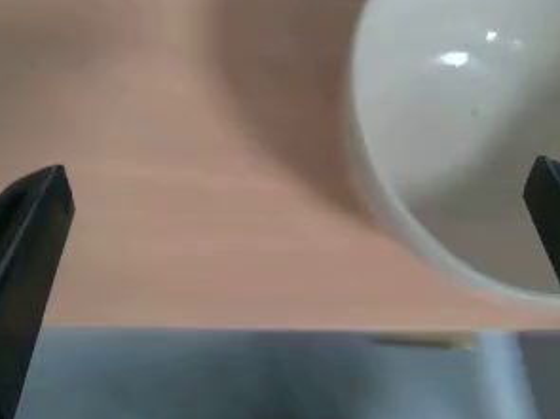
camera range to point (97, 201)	20.2 centimetres
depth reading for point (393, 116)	23.4 centimetres
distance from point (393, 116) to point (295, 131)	3.9 centimetres
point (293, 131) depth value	22.5 centimetres
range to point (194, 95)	21.7 centimetres
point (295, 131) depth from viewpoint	22.5 centimetres
